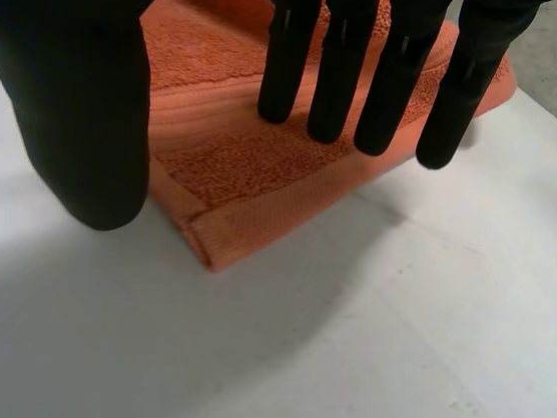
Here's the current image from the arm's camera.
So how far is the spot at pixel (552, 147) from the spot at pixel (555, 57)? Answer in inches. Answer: 8.4 in
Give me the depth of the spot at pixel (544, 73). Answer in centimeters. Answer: 52.3 cm
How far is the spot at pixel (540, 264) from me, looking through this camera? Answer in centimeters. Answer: 20.3 cm
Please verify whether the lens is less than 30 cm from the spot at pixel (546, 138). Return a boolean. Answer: false
